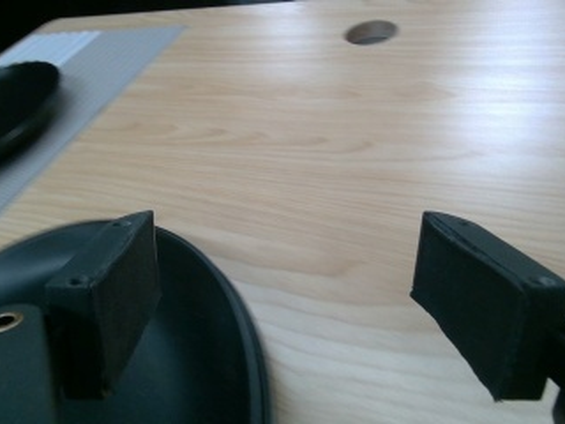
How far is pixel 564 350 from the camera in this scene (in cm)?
6.7

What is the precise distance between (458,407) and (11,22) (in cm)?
84.9

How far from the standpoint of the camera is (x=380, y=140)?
27.1 cm

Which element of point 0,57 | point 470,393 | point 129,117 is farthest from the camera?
point 0,57

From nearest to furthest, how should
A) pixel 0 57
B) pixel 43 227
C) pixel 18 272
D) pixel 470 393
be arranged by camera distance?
pixel 470 393 → pixel 18 272 → pixel 43 227 → pixel 0 57

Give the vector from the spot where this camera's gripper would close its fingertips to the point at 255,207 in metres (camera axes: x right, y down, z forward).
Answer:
(-0.019, -0.009, 0.138)

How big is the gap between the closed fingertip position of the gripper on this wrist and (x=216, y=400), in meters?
0.093

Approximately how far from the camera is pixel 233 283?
0.216 m

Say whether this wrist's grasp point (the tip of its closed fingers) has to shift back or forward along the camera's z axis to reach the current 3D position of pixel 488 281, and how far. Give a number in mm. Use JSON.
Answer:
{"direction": "back", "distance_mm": 37}

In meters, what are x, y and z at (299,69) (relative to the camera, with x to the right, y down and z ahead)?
(0.015, -0.131, 0.354)

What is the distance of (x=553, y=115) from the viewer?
0.256 m

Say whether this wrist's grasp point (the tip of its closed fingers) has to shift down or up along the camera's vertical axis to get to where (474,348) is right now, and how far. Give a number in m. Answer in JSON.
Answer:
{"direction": "down", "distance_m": 0.022}

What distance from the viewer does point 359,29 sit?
383 mm

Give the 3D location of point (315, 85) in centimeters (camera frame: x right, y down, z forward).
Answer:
(2.7, -10.8, 33.1)

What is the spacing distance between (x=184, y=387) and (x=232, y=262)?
0.248 ft

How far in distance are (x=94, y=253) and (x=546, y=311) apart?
8.3 cm

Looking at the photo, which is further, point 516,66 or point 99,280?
point 516,66

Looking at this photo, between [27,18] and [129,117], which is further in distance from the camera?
[27,18]

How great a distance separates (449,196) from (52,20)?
77.5 cm

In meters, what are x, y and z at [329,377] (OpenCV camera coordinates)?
(0.021, 0.075, 0.175)

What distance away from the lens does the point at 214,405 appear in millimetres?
161

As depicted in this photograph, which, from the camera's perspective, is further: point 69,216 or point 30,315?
point 69,216

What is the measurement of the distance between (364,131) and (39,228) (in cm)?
25.3

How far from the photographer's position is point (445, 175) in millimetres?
239

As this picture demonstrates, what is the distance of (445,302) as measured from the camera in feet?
0.293

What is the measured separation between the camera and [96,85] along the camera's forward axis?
419 mm

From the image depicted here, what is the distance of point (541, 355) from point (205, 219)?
206 millimetres
